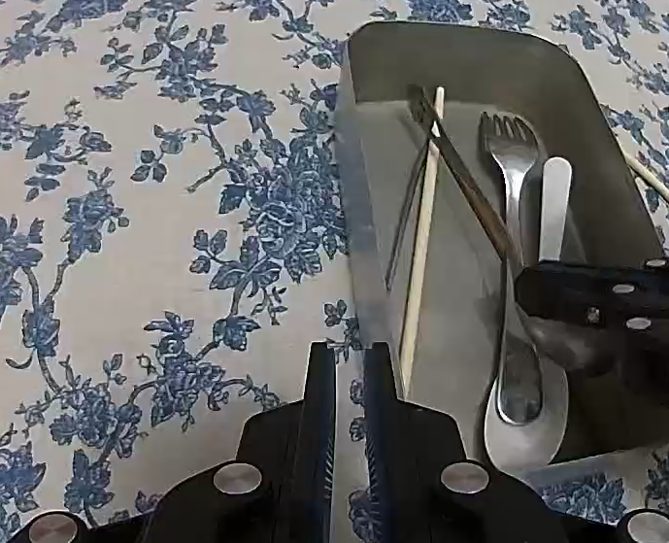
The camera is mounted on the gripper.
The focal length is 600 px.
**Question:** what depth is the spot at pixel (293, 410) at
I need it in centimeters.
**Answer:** ~10.3 cm

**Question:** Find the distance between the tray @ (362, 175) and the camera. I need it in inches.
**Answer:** ~10.0 in

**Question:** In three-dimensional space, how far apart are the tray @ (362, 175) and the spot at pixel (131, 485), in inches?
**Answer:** ~6.2 in

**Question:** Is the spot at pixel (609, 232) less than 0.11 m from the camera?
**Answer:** no

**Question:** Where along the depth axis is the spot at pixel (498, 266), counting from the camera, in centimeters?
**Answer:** ~26.7 cm

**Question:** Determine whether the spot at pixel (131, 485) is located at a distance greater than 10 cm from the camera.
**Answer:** yes

